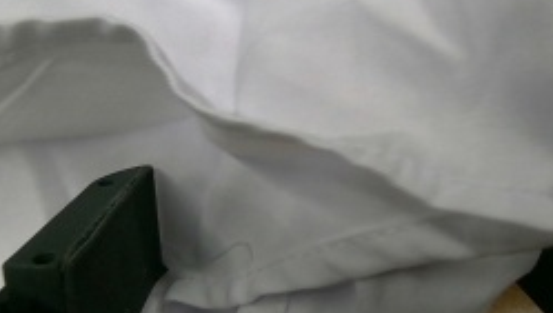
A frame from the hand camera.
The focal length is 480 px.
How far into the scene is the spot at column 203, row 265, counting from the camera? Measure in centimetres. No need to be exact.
Approximately 9 centimeters.
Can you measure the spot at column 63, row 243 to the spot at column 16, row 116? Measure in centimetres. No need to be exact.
Approximately 5 centimeters.
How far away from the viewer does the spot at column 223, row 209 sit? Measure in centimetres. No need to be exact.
Approximately 9 centimeters.
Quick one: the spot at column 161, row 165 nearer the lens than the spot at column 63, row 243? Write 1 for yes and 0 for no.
0
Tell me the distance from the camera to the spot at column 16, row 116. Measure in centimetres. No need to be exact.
Approximately 11 centimeters.
